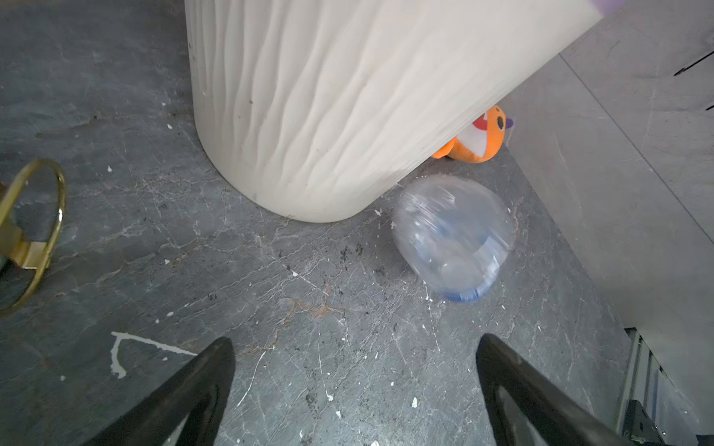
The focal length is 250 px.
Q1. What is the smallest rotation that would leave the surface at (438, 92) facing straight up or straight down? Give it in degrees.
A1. 85

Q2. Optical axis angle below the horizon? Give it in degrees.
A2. 49

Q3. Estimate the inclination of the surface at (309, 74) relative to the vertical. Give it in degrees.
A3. 5

